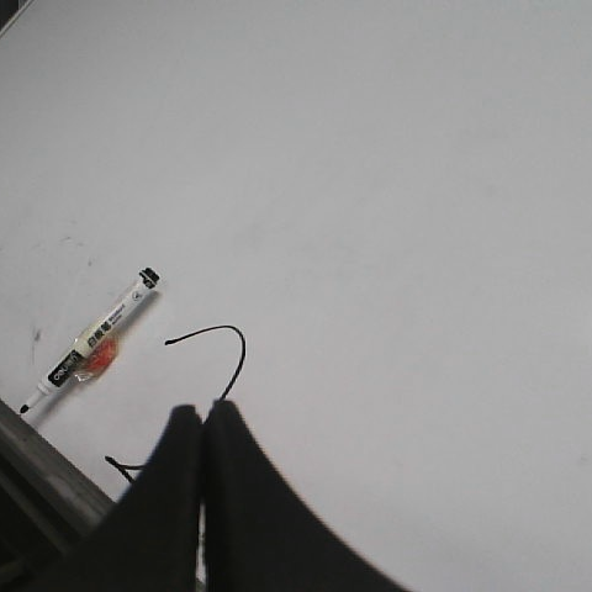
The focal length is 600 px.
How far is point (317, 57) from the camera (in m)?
0.505
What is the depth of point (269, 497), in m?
0.079
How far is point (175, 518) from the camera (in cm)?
7.4
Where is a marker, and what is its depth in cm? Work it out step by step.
Location: (86, 342)
Endpoints: (21, 414), (153, 272)
Apparent size = √((153 - 21)² + (414 - 272)²) = 194 px
True size ≈ 13.9 cm
Depth = focal length × true size / apparent size = 600 × 13.9 / 194 = 43.0 cm
